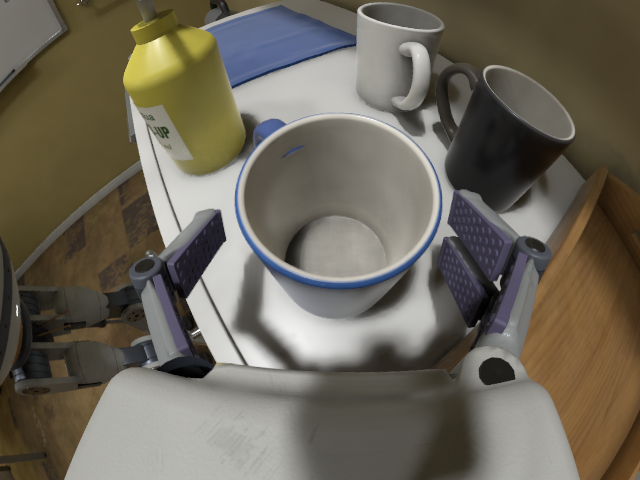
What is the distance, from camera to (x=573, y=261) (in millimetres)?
166

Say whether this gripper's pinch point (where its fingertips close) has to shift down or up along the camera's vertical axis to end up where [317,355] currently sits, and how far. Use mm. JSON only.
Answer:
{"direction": "down", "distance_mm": 78}

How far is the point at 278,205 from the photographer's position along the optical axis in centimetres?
14.4

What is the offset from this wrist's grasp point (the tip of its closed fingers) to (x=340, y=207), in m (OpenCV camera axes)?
(0.007, -0.017, 0.052)

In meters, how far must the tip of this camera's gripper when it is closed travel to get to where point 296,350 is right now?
0.09

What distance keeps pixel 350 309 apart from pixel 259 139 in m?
0.10

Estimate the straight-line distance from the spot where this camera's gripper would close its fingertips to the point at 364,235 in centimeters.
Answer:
6.0

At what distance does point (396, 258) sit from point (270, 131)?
0.310 ft

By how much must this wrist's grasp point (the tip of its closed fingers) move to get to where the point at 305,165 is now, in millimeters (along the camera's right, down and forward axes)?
(-15, -34, 7)

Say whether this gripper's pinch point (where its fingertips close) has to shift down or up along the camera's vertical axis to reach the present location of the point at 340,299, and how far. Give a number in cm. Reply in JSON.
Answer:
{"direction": "down", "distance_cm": 2.8}

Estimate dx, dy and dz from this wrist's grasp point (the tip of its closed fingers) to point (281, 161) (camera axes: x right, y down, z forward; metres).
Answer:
(-0.025, -0.032, -0.007)

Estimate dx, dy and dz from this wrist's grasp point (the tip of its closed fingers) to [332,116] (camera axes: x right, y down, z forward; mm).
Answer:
(-1, -50, -17)

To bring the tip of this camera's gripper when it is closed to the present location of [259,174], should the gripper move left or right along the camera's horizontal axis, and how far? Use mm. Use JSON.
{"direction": "left", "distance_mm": 33}

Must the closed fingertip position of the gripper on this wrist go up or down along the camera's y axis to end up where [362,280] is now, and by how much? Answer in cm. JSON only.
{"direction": "down", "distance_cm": 1.8}

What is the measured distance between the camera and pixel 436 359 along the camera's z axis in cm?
15.5

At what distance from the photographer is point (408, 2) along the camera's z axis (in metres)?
0.29

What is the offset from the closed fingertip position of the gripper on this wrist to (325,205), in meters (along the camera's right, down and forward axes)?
(-0.003, -0.018, 0.049)

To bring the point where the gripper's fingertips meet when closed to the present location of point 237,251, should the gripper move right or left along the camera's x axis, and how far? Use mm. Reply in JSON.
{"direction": "left", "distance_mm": 67}

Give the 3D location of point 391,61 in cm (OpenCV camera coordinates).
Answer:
(6.1, -15.3, 19.1)

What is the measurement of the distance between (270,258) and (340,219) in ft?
0.37
